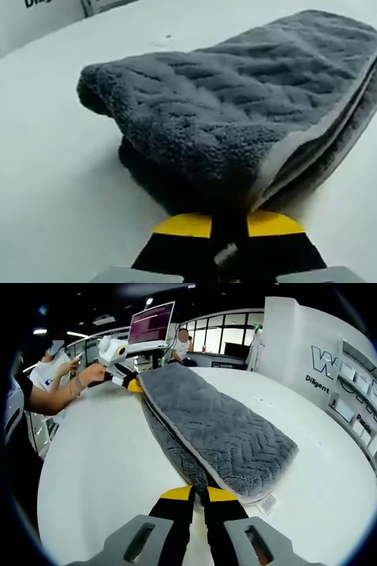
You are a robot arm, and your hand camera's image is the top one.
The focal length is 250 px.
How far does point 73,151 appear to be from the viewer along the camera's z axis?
21.6cm

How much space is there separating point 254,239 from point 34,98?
0.375 meters

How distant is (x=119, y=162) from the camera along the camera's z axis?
19.5cm

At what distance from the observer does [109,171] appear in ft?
0.621

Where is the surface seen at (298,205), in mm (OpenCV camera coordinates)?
(63, 40, 134)

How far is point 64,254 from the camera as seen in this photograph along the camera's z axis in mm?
137

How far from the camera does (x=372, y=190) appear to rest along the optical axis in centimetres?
12.3

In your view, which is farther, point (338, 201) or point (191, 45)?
point (191, 45)

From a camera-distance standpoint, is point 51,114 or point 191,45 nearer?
point 51,114

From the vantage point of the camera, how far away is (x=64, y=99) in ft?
0.994

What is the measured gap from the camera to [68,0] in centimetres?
196.1

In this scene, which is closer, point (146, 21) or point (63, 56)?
point (63, 56)

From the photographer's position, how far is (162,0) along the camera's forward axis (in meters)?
0.753

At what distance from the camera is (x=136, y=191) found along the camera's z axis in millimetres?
169

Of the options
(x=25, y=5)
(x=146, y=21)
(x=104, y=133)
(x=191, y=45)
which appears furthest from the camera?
(x=25, y=5)

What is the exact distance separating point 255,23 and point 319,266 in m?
0.425

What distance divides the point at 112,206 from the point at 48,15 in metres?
2.515

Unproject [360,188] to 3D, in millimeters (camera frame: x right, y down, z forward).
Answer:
(104, 34, 128)

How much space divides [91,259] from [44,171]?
10.8cm

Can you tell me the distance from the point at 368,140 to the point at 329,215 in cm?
7.4

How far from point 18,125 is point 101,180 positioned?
0.633 ft

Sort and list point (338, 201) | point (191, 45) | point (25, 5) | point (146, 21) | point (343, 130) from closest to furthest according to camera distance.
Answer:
1. point (338, 201)
2. point (343, 130)
3. point (191, 45)
4. point (146, 21)
5. point (25, 5)

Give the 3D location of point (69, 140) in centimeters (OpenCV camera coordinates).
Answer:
(-11.8, 0.3, 23.0)
